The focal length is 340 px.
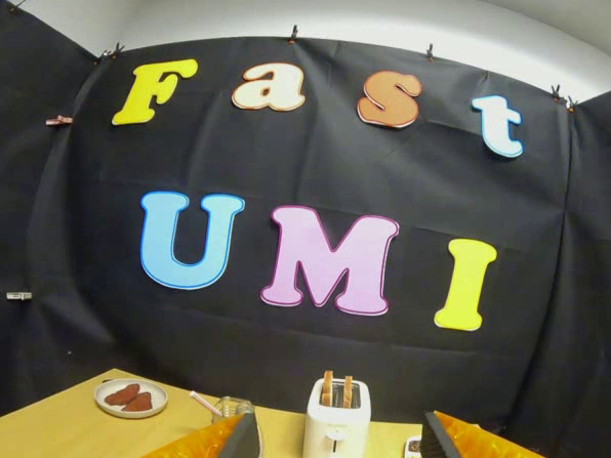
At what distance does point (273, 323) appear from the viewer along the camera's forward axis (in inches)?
34.62

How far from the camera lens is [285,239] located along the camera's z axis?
0.916 m

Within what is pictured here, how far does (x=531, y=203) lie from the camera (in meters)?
0.896

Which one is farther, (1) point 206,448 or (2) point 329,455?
(2) point 329,455

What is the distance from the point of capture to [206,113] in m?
0.990

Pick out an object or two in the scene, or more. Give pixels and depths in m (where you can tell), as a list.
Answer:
- clear cup (231, 409)
- white toaster (336, 428): 0.489 m
- small plate (131, 398): 0.686 m

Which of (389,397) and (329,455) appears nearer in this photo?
(329,455)

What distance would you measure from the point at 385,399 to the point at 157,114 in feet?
4.141

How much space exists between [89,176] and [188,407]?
3.013 ft

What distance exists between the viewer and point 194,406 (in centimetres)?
74.3

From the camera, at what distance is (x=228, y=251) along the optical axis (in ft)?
3.033

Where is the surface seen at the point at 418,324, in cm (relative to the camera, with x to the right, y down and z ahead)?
(31.1, 29.6, 85.1)

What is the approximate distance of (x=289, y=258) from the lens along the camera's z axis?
906mm

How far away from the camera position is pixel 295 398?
2.754ft

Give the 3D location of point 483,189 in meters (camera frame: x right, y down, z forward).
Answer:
(0.525, -0.157, 0.908)

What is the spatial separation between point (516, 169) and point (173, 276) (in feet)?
3.670

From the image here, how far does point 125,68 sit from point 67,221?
71.2cm

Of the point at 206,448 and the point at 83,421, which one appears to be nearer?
the point at 206,448
